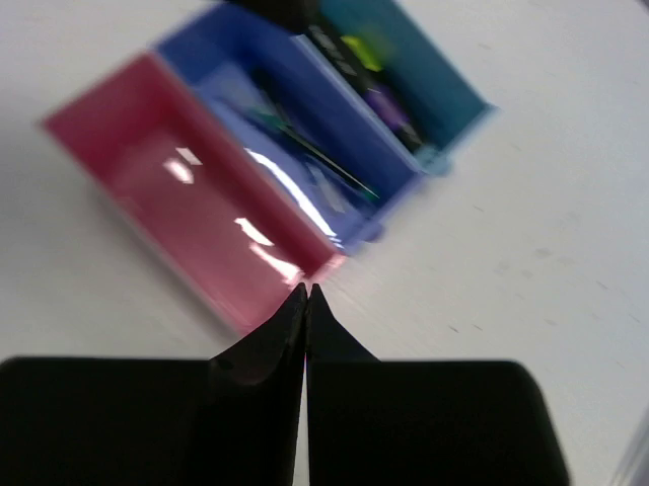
<question>What distance is the surface at <312, 273> from the camera at?</question>
<answer>roughly 274 millimetres</answer>
<question>Checking: how far is the surface at <399, 149> from my camera right now?</question>
<answer>roughly 250 millimetres</answer>
<question>How far away from the viewer does the surface at <300, 62> sit?</question>
<answer>roughly 257 millimetres</answer>
